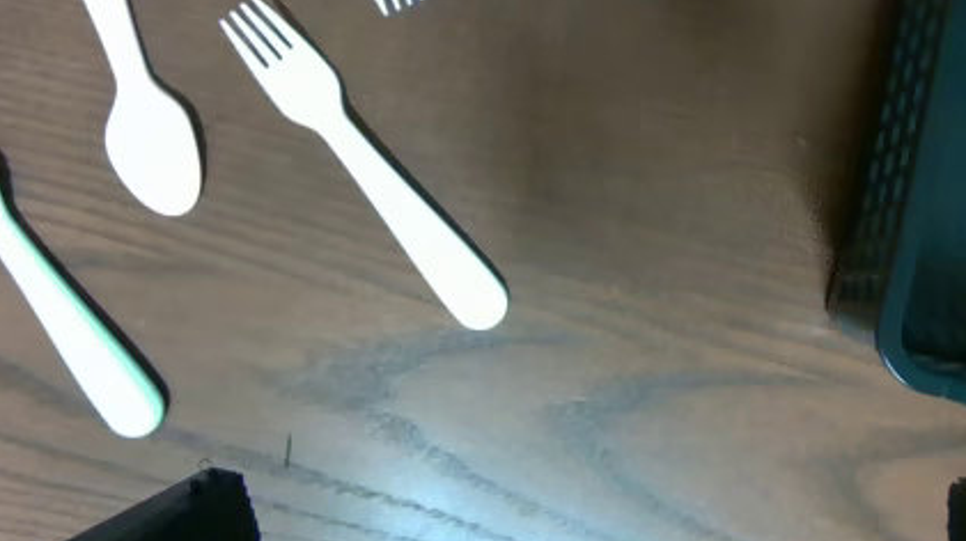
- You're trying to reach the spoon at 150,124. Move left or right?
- Left
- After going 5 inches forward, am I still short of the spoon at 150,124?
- Yes
